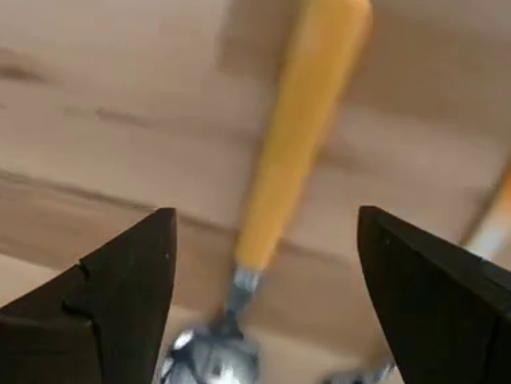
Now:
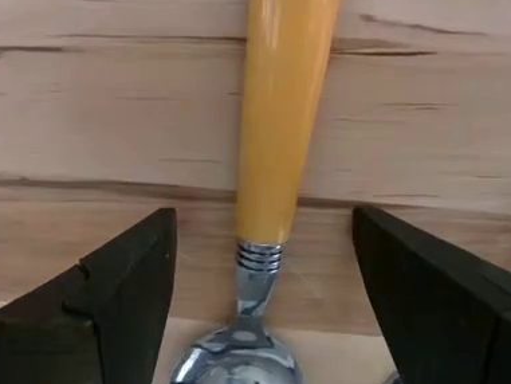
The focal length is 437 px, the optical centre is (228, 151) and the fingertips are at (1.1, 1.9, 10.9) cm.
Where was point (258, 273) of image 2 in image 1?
[242, 285]
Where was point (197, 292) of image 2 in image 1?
[196, 291]
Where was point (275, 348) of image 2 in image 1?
[244, 341]
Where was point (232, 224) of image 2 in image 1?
[231, 251]
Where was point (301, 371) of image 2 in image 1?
[259, 361]
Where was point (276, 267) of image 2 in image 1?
[256, 284]
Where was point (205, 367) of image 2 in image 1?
[195, 344]
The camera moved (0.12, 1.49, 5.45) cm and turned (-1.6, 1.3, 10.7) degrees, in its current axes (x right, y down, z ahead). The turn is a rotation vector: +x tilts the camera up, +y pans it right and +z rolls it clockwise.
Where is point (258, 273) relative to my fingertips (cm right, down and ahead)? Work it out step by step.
In image 1: (242, 285)
Lens distortion: small
Without the rotation = (242, 285) rotated by (1.6, -1.3, -10.7) degrees = (255, 268)
Disparity in y = 268 - 273 = -5 px, too small to triangulate
Depth ~ 11.1 cm
Right of the camera = (x - centre x) * depth / focal length = (258 - 228) * 11.1 / 437 = 0.8 cm
Down from the camera = (y - centre y) * depth / focal length = (273 - 151) * 11.1 / 437 = 3.1 cm
From the fingertips = (right, down, depth) - fingertips = (0.8, 3.1, 11.1) - (1.1, 1.9, 10.9) = (-0.3, 1.2, 0.2) cm
Between the fingers? maybe
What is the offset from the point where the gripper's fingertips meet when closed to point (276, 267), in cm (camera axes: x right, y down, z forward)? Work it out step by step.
In image 1: (256, 284)
Lens distortion: small
Without the rotation = (256, 284) rotated by (1.6, -1.3, -10.7) degrees = (269, 264)
Disparity in x = 269 - 276 = -7 px, too small to triangulate
Depth ~ 11.2 cm
Right of the camera = (x - centre x) * depth / focal length = (276 - 228) * 11.2 / 437 = 1.2 cm
Down from the camera = (y - centre y) * depth / focal length = (267 - 151) * 11.2 / 437 = 3.0 cm
From the fingertips = (right, down, depth) - fingertips = (1.2, 3.0, 11.2) - (1.1, 1.9, 10.9) = (0.1, 1.1, 0.3) cm
Between the fingers? maybe
